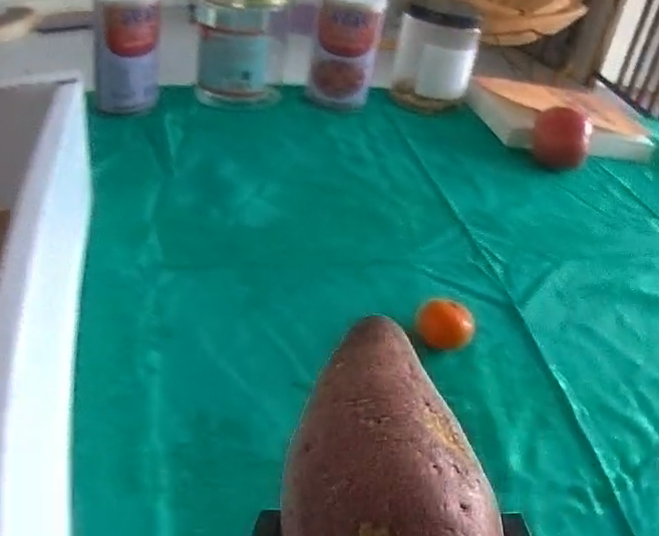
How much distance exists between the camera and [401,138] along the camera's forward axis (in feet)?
1.975

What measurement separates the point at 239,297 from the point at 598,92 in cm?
254.7

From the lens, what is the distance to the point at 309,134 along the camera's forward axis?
0.579 m

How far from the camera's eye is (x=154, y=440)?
0.297m

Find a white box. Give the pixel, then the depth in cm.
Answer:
(15,410), 18.9 cm

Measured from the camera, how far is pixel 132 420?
0.304m

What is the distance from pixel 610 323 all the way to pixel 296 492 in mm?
383

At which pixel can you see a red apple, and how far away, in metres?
(562,137), 0.572 metres

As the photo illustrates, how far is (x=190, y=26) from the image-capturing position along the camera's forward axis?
2404 millimetres

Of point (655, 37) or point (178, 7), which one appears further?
point (178, 7)

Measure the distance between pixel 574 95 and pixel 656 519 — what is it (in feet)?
1.954

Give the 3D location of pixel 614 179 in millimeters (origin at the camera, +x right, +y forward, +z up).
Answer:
(306, 622, 106)

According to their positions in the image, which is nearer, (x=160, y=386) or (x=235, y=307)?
(x=160, y=386)

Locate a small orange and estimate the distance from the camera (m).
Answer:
(446, 322), 0.361 m

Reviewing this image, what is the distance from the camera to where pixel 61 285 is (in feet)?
1.028

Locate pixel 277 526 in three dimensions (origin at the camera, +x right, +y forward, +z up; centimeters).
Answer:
(-1.0, 10.6, -4.7)

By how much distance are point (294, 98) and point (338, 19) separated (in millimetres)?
106

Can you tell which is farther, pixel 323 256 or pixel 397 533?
pixel 323 256

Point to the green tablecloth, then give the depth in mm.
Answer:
[296, 269], 416 mm

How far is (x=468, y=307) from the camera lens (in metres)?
0.409

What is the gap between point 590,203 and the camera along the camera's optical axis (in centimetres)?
56.3
